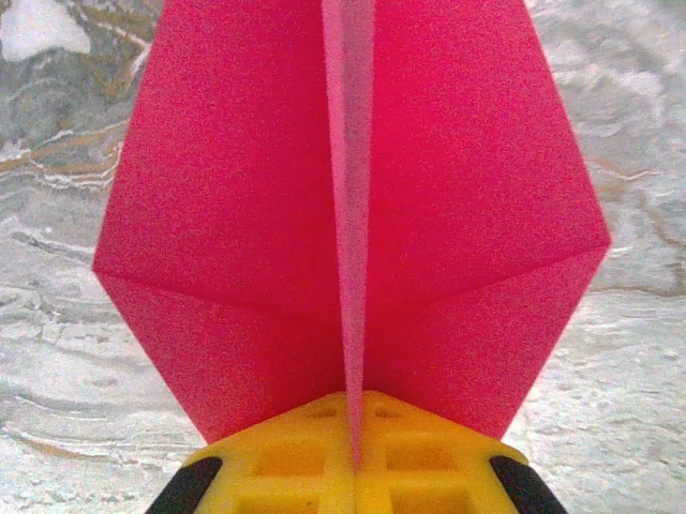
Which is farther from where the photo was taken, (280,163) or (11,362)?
(11,362)

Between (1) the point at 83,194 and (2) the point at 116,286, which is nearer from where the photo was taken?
(2) the point at 116,286

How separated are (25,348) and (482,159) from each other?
5.06 inches

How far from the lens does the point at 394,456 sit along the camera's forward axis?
69mm

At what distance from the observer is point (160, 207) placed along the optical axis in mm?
88

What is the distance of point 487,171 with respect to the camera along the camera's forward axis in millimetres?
93

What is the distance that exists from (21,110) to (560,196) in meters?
0.14

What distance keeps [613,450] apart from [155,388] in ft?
0.46

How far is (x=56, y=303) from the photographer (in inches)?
4.44

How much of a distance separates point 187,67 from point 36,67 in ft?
0.17

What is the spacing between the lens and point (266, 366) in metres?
0.09

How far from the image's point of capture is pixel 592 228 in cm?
9.6

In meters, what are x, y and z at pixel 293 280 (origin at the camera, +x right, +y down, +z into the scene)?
(-0.012, 0.005, 0.091)

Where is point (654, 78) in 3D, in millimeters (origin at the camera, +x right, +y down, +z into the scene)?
(89, -52, 121)

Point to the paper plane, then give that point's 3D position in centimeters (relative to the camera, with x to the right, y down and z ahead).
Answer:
(235, 214), at (-2.4, -0.9, 8.9)

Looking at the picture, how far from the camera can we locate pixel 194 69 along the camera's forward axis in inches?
3.35

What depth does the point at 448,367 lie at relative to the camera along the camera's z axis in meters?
0.09

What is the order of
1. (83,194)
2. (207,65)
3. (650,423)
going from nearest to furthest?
(207,65) < (83,194) < (650,423)
